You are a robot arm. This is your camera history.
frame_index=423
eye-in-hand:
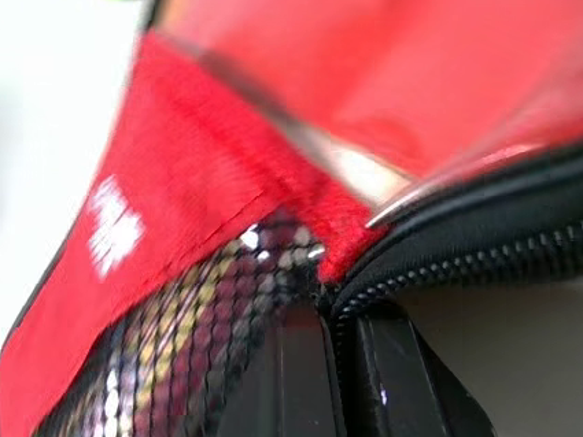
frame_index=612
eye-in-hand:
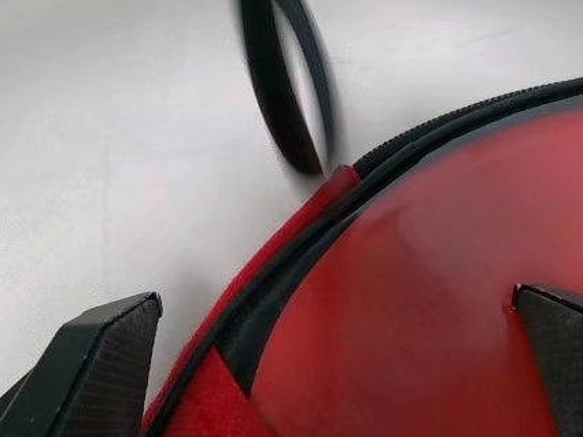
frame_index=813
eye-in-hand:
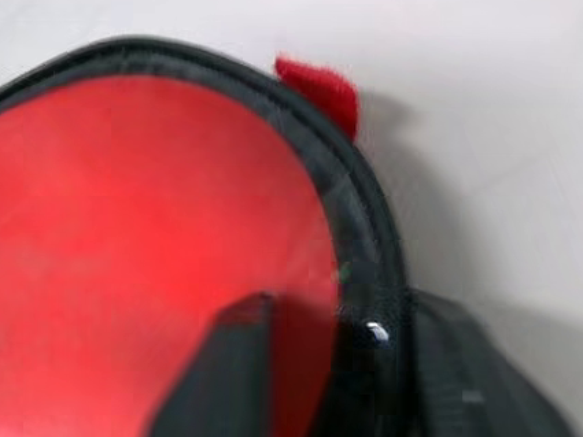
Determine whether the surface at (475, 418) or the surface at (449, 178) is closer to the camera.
The surface at (475, 418)

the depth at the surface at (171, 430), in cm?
6.5 cm

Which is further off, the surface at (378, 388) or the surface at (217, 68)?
The surface at (217, 68)

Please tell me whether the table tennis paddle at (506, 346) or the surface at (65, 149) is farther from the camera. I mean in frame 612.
The surface at (65, 149)

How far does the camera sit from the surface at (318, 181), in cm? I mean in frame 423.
10.3 cm

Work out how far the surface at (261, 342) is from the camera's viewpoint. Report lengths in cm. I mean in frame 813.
7.5 cm

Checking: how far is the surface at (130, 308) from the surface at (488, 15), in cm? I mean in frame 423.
10.0 cm

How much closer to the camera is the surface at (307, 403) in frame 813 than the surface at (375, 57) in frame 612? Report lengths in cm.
7.5 cm

